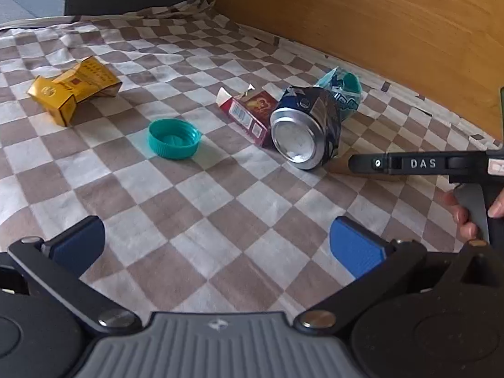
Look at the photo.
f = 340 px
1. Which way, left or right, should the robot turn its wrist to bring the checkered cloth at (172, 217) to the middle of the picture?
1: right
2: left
2
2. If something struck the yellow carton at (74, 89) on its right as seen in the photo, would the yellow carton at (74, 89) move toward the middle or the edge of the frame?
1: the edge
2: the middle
1
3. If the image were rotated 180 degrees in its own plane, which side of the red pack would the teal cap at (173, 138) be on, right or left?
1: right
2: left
1
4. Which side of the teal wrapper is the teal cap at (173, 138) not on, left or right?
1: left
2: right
2
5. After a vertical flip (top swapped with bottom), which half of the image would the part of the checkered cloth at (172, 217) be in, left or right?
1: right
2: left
2
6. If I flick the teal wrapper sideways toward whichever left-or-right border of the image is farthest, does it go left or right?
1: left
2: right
1
